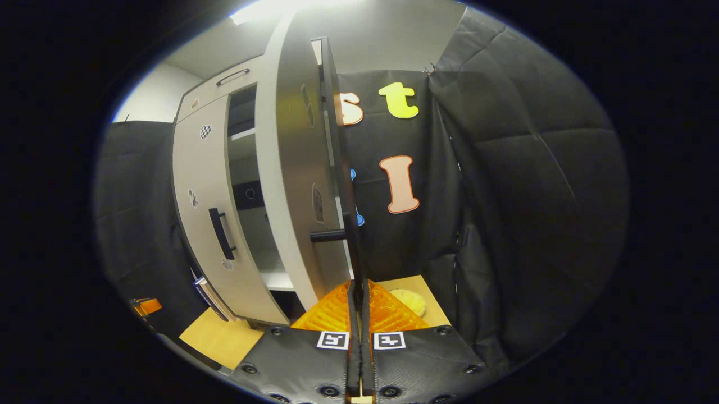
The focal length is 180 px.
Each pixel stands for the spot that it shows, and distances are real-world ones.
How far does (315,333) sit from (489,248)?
87.4 cm

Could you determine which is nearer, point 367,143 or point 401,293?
point 401,293

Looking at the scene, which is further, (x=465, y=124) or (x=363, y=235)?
(x=363, y=235)

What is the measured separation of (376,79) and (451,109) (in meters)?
0.49

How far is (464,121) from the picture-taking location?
58.3 centimetres

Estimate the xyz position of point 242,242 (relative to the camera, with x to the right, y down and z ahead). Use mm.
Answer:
(-286, 100, 359)

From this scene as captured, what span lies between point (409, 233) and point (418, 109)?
78.7 cm

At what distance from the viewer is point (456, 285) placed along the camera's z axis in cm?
86.5

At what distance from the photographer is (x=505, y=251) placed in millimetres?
521

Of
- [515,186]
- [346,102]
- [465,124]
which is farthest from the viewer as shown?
[346,102]

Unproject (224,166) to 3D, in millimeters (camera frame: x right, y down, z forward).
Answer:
(-319, -104, 322)

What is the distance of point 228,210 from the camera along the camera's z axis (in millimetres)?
343

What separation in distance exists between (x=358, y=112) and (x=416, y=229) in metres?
0.77

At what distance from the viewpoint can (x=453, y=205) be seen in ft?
2.83

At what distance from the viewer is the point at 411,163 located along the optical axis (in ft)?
2.85

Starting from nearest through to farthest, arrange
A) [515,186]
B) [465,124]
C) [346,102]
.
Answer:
[515,186] → [465,124] → [346,102]

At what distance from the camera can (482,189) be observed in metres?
0.63

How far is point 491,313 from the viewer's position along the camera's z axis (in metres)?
0.58

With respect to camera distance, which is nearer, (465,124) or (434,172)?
(465,124)

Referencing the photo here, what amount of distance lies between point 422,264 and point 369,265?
31.9 centimetres

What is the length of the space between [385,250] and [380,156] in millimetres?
556

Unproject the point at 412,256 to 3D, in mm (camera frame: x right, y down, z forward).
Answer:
(289, 328, 964)

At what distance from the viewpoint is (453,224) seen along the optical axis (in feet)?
2.88
